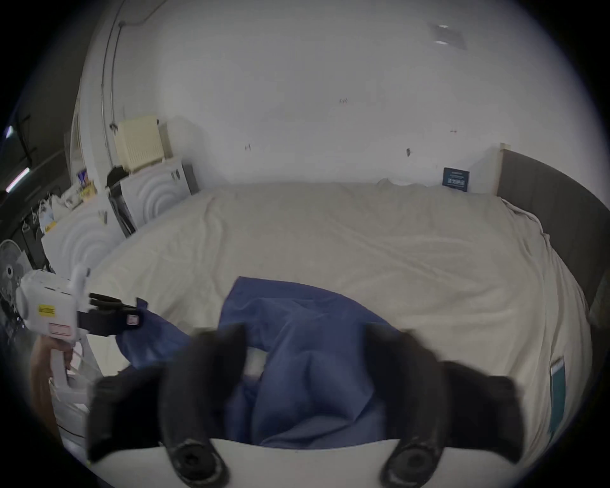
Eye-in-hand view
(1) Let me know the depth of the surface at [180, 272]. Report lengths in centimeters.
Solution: Roughly 40.6 centimeters.
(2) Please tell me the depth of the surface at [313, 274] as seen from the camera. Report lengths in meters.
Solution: Roughly 0.359 meters.
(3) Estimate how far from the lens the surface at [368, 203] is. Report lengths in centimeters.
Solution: Roughly 62.3 centimeters.
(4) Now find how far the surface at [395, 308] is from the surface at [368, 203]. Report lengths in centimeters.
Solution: Roughly 44.8 centimeters.
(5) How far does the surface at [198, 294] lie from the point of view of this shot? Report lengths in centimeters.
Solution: Roughly 33.9 centimeters.
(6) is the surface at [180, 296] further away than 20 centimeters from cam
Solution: Yep.
